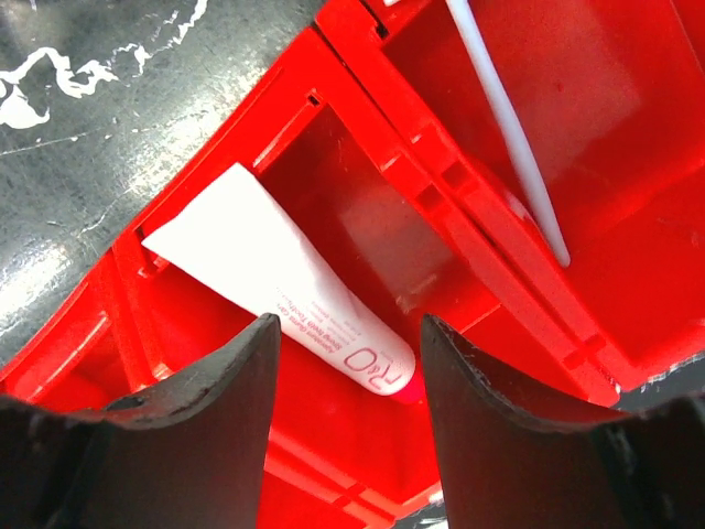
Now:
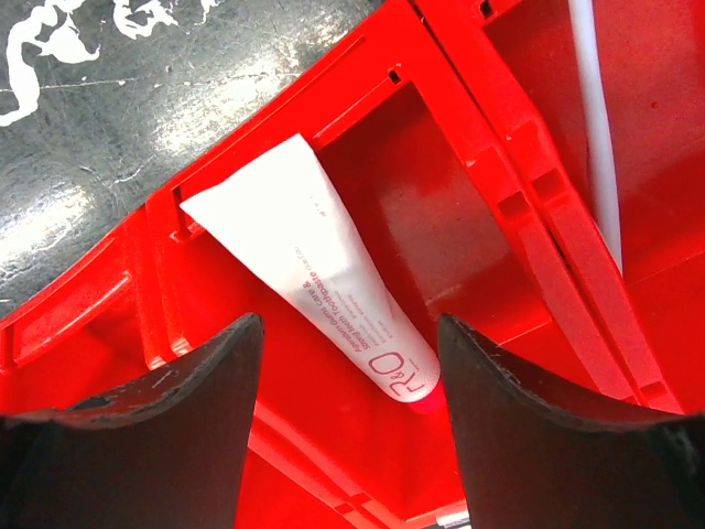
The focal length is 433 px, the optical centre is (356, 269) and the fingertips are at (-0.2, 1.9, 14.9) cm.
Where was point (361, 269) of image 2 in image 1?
[319, 276]
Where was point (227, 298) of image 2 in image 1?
[201, 322]
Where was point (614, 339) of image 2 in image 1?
[552, 306]
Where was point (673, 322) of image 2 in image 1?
[615, 280]
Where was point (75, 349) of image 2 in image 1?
[67, 393]
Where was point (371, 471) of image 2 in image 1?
[363, 463]
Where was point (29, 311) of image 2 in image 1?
[18, 365]
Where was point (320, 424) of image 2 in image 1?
[306, 426]
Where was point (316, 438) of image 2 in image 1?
[304, 438]
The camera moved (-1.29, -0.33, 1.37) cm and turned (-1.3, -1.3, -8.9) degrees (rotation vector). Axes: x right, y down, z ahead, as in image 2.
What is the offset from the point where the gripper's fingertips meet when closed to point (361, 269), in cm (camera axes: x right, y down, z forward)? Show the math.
Match in image 1: (319, 276)
Lens distortion: small
With the camera's turn undone = (319, 276) rotated by (1.3, 1.3, 8.9) degrees = (329, 261)
Shift in x = 329 - 361 = -32 px
Pixels from centre = 329 - 356 = -27 px
Depth = (focal length × move right - pixels from centre × move ahead) / shift = (433 × (-1.29) - (-27) × 1.37) / (-32) = (-558.57 - (-36.99)) / (-32) = -521.58 / (-32) = 16.3 cm
Right of the camera = (x - centre x) × depth / focal length = (361 - 356) × 16.3 / 433 = 0.2 cm
Down from the camera = (y - centre y) × depth / focal length = (269 - 269) × 16.3 / 433 = 0.0 cm
From the fingertips = (right, down, depth) - fingertips = (0.2, 0.0, 16.3) - (-0.2, 1.9, 14.9) = (0.4, -1.9, 1.4) cm
Between the fingers? no
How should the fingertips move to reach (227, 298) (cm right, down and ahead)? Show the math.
Match in image 1: (201, 322)
Lens distortion: small
With the camera's turn undone = (201, 322) rotated by (1.3, 1.3, 8.9) degrees = (207, 288)
Shift in x = 207 - 227 = -20 px
Pixels from centre = 207 - 356 = -149 px
Depth = (focal length × move right - pixels from centre × move ahead) / shift = (433 × (-1.29) - (-149) × 1.37) / (-20) = (-558.57 - (-204.13)) / (-20) = -354.44 / (-20) = 17.7 cm
Right of the camera = (x - centre x) × depth / focal length = (227 - 356) × 17.7 / 433 = -5.3 cm
Down from the camera = (y - centre y) × depth / focal length = (298 - 269) × 17.7 / 433 = 1.2 cm
From the fingertips = (right, down, depth) - fingertips = (-5.3, 1.2, 17.7) - (-0.2, 1.9, 14.9) = (-5.1, -0.7, 2.8) cm
Between the fingers? no
